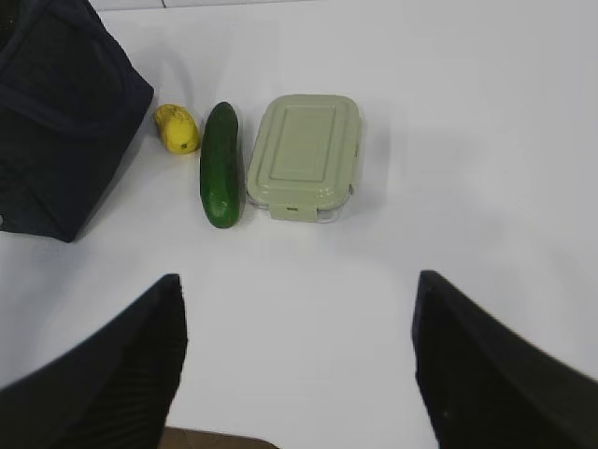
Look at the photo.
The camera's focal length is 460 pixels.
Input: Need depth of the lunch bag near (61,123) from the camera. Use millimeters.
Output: 429 millimeters
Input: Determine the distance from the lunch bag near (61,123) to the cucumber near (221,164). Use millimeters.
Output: 151 millimeters
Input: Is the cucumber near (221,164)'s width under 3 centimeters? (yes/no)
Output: no
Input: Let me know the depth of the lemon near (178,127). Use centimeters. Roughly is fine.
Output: 51 centimeters
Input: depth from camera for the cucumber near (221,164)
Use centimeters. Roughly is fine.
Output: 47 centimeters
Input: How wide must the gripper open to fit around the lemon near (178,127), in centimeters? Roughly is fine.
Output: 4 centimeters
